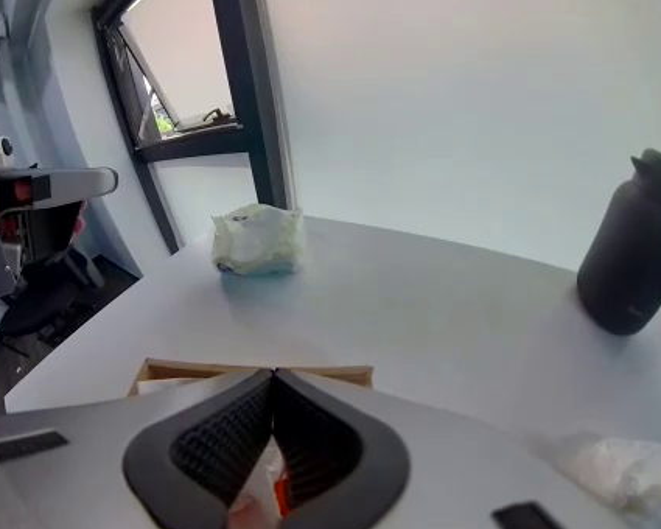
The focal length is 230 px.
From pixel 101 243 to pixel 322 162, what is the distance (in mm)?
1959

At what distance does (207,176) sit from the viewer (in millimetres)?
957

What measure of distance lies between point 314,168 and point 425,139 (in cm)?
35.8

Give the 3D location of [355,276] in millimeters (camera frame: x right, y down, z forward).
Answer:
(35, 16, 334)

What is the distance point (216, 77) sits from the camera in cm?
76.8

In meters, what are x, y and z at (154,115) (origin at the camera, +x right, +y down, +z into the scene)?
(-0.964, -0.874, 0.965)

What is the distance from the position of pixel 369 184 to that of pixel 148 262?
142.0cm

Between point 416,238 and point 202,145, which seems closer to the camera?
point 416,238

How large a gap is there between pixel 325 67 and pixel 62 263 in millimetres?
1469

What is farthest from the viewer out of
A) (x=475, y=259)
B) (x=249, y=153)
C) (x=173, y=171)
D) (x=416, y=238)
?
(x=173, y=171)

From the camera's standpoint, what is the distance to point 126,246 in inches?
42.30

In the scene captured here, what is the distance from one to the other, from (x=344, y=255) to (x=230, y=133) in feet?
2.18

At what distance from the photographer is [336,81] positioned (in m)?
0.57

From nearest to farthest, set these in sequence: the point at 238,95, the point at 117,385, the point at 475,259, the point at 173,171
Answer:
the point at 117,385 < the point at 475,259 < the point at 238,95 < the point at 173,171

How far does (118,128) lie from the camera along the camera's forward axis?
83.2cm

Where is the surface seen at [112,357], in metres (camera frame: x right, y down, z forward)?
(-0.271, 0.124, 0.208)

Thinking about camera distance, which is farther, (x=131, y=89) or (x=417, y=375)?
(x=131, y=89)

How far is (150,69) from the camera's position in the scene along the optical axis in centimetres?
79.6

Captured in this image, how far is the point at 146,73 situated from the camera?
0.80m

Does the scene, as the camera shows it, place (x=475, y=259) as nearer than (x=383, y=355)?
No

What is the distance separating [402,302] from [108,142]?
1502 mm

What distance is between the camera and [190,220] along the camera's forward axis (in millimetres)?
1229

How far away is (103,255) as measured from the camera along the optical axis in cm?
157.5
